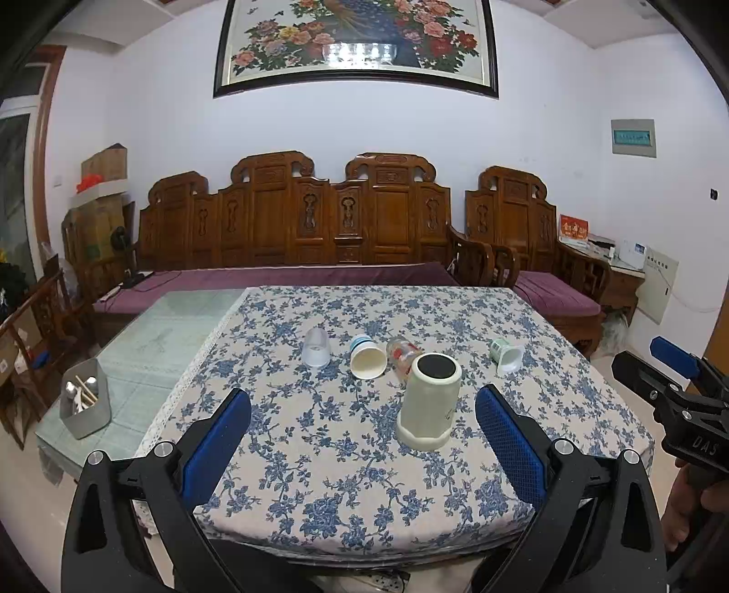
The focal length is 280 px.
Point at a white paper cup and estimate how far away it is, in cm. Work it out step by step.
Location: (367, 363)
Opposite edges: (350, 357), (387, 357)
Span in the image = 387 - 350 = 37 px
Physical span ≈ 7.2 cm
Distance from the camera = focal length * physical span / span in the image = 280 * 7.2 / 37 = 54.5 cm
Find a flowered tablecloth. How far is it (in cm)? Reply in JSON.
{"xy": [346, 456], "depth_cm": 37.7}
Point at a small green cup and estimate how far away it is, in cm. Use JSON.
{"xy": [507, 357], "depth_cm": 54.2}
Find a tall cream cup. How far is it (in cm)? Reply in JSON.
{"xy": [428, 402], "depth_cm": 34.7}
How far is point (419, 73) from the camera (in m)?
1.227
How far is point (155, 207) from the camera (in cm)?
146.7
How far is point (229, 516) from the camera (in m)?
0.263
